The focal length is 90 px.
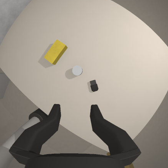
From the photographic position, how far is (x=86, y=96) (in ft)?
1.304

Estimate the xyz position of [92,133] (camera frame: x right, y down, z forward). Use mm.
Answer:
(43, 240, 415)

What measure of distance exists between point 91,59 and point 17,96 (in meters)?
1.442

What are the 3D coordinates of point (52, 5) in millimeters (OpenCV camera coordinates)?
(-157, -415, 357)

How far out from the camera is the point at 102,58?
379 millimetres

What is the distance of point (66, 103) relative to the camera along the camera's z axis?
40.4 cm

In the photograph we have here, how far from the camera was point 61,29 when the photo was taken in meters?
0.371

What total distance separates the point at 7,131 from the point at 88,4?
95.41 inches

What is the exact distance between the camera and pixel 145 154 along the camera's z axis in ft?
4.291

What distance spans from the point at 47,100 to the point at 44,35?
1.009 ft

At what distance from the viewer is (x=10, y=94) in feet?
4.155

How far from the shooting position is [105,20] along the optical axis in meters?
0.360

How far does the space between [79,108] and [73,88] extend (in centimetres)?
9.4

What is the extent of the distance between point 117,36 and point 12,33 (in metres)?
0.573

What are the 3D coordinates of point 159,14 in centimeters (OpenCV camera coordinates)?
(148.4, -126.4, 102.8)

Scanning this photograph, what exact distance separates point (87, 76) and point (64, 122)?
0.242m

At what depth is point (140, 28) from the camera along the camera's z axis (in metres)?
0.356

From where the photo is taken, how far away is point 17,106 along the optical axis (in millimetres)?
1282
